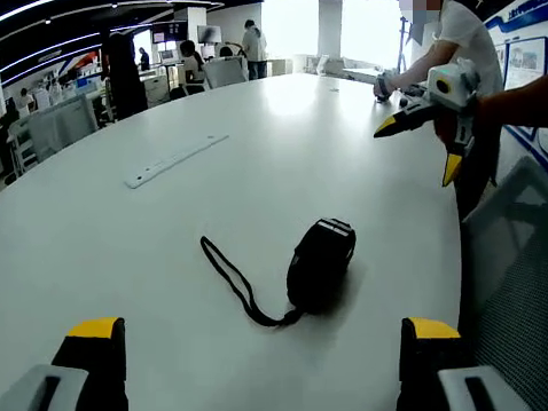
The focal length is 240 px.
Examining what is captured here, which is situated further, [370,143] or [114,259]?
[370,143]

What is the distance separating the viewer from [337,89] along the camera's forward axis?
51.61 inches

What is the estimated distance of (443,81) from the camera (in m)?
0.253

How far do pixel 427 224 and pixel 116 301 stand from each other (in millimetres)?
466

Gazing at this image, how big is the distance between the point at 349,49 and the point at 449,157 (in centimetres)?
578.1

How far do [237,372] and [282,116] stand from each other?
0.752m

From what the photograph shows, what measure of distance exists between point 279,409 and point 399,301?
0.584 feet

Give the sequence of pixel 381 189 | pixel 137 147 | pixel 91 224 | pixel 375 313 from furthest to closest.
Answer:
1. pixel 137 147
2. pixel 381 189
3. pixel 91 224
4. pixel 375 313

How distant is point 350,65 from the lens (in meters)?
4.732

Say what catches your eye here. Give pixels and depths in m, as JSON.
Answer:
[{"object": "tape measure", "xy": [321, 265], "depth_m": 0.205}]

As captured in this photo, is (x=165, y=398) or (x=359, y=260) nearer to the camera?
(x=165, y=398)

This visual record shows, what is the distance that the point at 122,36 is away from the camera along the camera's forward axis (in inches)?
73.41

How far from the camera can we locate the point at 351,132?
67.2 cm

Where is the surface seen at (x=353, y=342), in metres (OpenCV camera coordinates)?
(0.080, 0.137, 0.204)

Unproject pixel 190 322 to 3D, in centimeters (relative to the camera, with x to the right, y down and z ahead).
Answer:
(-8.7, 12.2, 22.0)

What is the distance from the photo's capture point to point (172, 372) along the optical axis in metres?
0.173

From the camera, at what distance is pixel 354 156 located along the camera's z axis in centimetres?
53.6

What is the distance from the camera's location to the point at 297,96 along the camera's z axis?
41.85 inches
